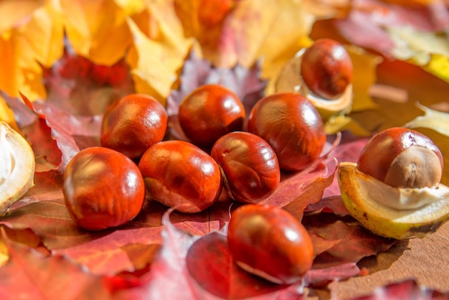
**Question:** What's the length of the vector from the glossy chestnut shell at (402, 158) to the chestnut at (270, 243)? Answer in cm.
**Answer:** Roughly 6.5 cm

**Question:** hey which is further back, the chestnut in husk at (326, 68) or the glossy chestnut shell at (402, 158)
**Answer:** The chestnut in husk

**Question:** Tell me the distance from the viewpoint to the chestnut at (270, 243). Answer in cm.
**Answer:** Roughly 24.0 cm

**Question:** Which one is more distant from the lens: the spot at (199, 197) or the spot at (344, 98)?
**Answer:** The spot at (344, 98)

